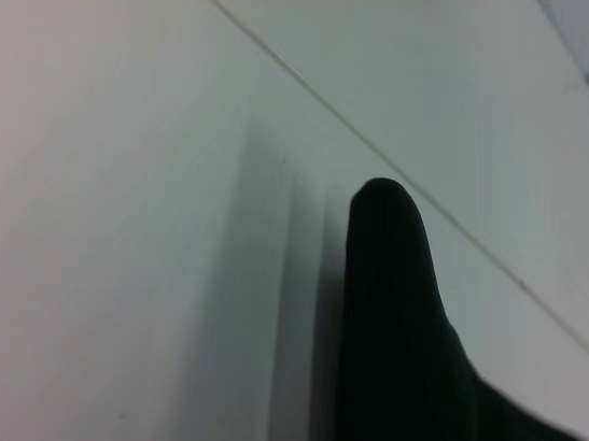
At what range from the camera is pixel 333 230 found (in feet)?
0.926

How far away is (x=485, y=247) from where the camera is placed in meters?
0.419

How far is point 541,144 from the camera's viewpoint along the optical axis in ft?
2.057

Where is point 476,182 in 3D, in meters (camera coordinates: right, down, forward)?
(0.123, -0.026, 0.450)

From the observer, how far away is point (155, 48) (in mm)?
230

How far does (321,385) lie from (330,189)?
91mm

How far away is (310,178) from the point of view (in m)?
0.282

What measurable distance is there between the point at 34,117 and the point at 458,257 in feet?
0.869

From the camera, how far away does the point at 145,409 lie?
0.175 meters

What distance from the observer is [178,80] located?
23.4cm

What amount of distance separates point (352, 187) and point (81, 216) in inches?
6.17

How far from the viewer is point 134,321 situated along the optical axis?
0.181 metres

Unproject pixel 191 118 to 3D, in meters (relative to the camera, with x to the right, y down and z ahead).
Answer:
(-0.037, -0.036, 0.232)

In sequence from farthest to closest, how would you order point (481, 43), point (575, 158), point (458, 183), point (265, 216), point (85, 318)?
point (575, 158)
point (481, 43)
point (458, 183)
point (265, 216)
point (85, 318)

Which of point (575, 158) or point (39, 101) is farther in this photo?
point (575, 158)

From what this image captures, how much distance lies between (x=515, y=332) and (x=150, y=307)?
0.946ft

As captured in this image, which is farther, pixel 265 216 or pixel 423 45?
pixel 423 45

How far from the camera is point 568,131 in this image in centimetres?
74.1

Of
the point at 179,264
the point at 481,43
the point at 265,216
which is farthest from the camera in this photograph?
the point at 481,43

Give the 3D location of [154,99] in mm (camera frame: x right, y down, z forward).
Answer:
(-47, -41, 220)

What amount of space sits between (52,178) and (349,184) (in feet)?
0.525

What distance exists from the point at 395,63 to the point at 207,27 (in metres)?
0.177

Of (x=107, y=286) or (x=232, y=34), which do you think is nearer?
(x=107, y=286)
